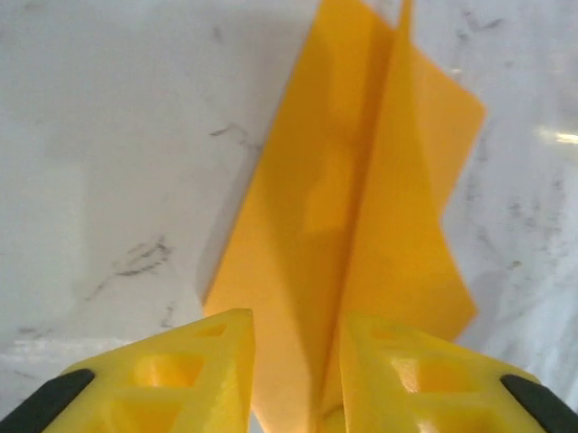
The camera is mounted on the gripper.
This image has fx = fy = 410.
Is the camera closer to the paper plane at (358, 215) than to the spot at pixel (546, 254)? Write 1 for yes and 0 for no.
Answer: 1
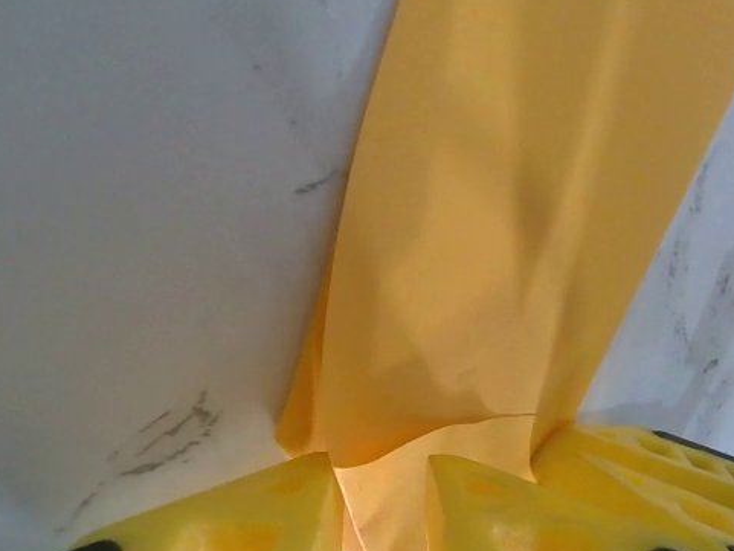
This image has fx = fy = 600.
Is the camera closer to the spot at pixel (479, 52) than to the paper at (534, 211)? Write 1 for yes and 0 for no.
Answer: 1
